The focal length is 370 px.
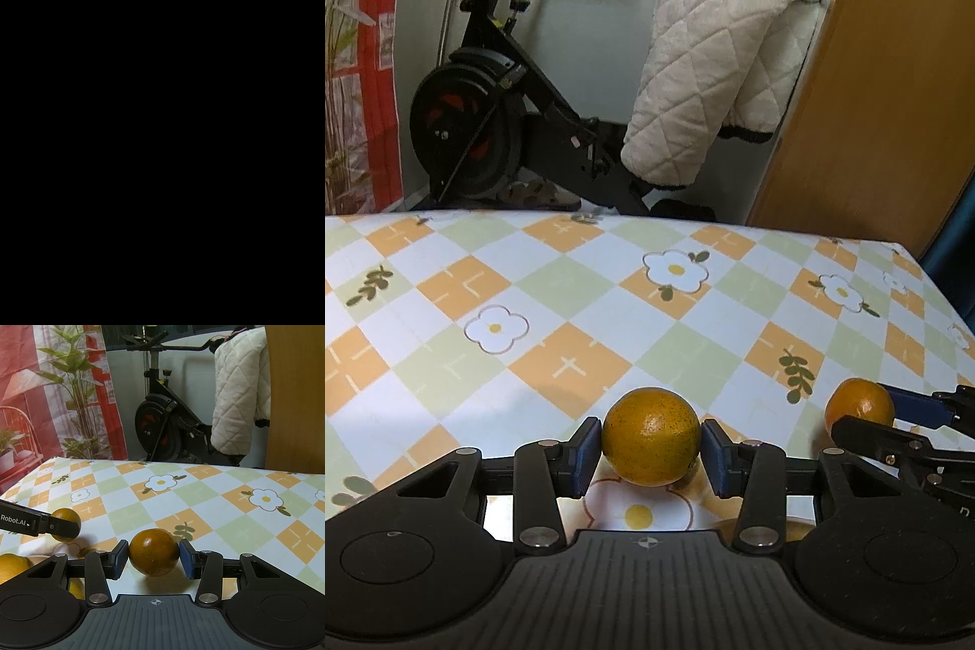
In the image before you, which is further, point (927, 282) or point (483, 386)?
point (927, 282)

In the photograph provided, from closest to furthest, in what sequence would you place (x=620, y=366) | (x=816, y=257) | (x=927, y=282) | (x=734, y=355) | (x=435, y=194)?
(x=620, y=366)
(x=734, y=355)
(x=816, y=257)
(x=927, y=282)
(x=435, y=194)

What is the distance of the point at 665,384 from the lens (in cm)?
23.5

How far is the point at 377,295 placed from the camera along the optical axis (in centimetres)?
23.0

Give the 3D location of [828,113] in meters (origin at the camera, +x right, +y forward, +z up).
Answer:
(0.261, 0.439, 0.312)

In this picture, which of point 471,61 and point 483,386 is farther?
point 471,61

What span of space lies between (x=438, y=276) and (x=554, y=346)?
117mm

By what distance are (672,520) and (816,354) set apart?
18.2 cm

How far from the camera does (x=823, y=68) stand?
0.40 meters

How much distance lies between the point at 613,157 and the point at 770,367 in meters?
0.76

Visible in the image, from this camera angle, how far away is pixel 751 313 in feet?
0.99

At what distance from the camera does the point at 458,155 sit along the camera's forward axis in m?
0.96

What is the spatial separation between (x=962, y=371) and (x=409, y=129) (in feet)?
5.02

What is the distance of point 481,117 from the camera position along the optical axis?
853 mm

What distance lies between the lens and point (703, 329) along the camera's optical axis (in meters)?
0.28

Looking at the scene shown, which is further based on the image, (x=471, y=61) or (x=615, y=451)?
(x=471, y=61)

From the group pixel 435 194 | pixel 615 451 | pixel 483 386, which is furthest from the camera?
pixel 435 194

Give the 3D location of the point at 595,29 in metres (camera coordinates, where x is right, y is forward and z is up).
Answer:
(-0.167, 0.888, 0.927)

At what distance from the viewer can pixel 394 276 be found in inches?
9.73

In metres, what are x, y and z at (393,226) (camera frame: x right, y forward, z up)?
(-0.245, 0.290, 0.097)

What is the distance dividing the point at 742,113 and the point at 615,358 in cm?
60.9

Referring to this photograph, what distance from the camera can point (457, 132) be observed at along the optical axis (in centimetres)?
90.7

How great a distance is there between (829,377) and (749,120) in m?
0.57
